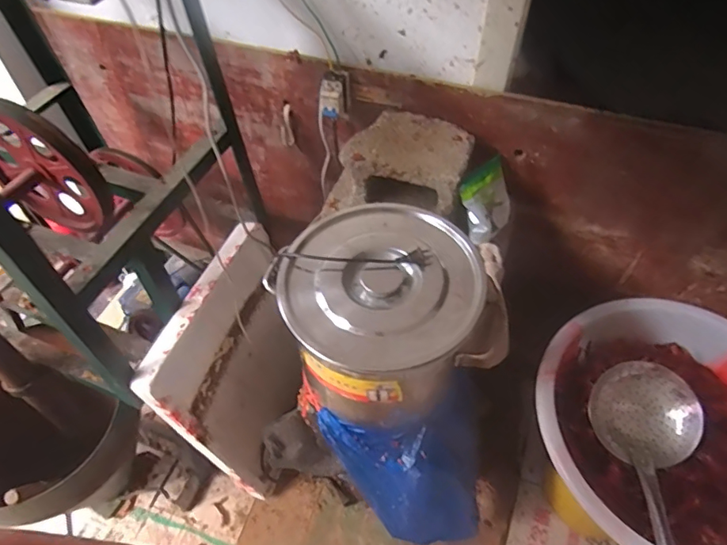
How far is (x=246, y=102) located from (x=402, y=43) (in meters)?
0.390

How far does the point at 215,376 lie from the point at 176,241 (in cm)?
56.5

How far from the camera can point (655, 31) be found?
3.843 ft

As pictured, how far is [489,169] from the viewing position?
92.1cm

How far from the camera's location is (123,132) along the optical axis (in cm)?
138.3

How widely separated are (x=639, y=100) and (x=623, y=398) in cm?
79.1

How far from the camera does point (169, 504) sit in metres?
1.314

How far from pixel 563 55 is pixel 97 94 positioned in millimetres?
1207

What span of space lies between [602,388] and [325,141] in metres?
0.769

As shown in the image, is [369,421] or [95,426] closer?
[369,421]

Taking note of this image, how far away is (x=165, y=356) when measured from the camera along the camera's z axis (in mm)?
943

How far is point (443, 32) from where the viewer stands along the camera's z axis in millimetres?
916

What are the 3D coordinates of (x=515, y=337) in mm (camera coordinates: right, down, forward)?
(383, 162, 1251)

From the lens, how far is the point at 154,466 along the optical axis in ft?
4.547

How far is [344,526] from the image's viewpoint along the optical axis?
1287 millimetres

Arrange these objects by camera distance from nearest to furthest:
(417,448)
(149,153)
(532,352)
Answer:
(417,448) → (532,352) → (149,153)

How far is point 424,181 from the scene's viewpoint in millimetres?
902

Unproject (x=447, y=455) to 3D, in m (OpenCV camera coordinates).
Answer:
(0.167, 0.360, 0.982)

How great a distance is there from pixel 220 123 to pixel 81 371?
57.9 cm

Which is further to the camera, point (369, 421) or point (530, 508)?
point (530, 508)

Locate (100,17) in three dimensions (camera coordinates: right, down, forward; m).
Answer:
(-0.577, -0.560, 1.090)

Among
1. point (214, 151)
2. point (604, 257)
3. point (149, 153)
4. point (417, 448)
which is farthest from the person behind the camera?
point (149, 153)

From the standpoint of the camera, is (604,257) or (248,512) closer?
(604,257)
